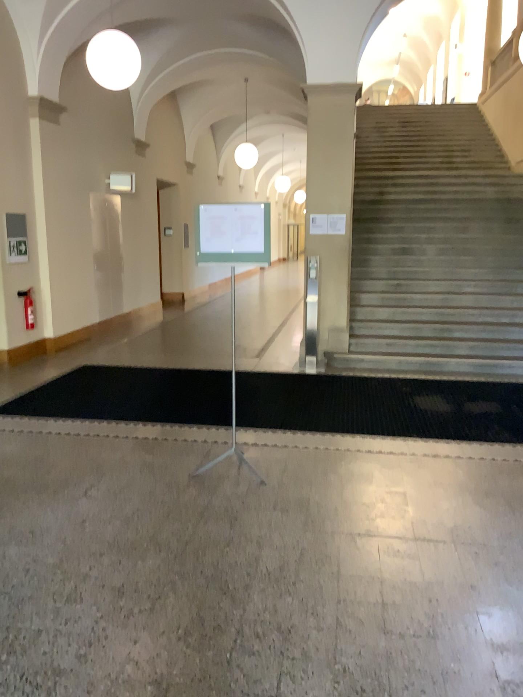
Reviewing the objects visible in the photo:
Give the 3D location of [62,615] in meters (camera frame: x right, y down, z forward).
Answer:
(-0.84, 1.17, 2.47)

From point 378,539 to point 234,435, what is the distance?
1.76 meters

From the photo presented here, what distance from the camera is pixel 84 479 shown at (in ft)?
12.5

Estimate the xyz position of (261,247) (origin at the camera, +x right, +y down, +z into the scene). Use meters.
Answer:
(0.01, -0.60, 3.76)

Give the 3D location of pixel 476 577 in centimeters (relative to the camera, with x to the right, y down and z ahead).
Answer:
(102, 112, 276)

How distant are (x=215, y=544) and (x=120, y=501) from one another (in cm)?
78

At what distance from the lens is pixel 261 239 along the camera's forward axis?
148 inches

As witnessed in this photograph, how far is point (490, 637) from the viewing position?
236 cm

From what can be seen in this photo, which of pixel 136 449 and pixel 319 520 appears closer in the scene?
pixel 319 520

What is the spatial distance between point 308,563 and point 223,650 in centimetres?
72

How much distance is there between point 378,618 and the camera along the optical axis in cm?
248

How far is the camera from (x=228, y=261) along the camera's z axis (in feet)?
12.5

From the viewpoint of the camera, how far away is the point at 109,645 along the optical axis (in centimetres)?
231

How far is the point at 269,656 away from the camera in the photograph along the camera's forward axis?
2252 millimetres

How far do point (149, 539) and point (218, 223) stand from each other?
1960mm

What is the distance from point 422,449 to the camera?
4344 mm

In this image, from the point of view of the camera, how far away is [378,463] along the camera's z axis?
13.5 feet

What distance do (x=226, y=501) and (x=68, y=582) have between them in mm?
1093

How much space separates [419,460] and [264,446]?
3.76ft
